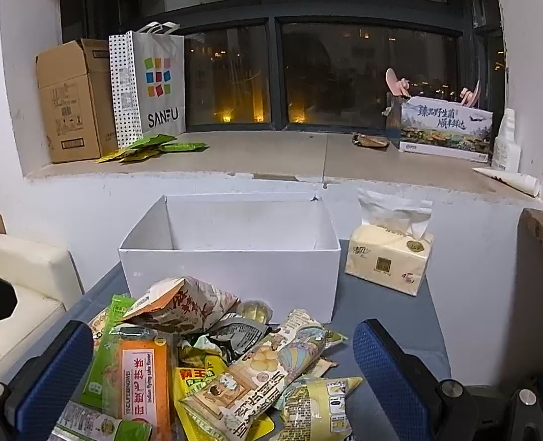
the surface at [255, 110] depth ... 43.9 inches
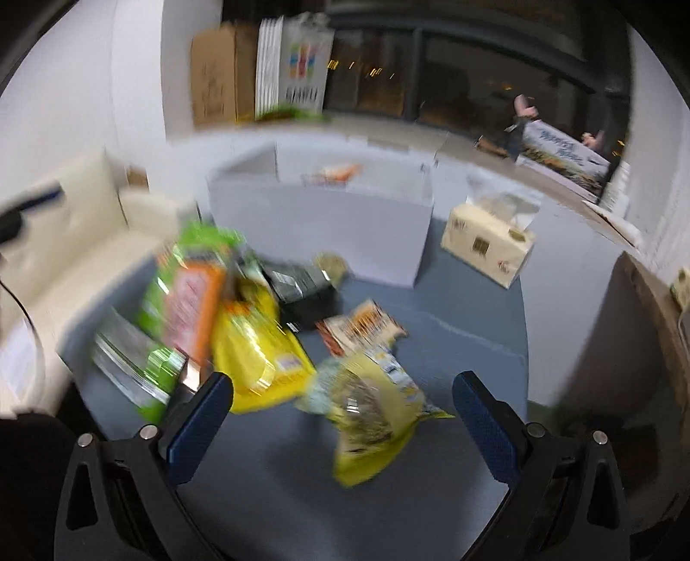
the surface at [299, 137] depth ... 20.1 inches
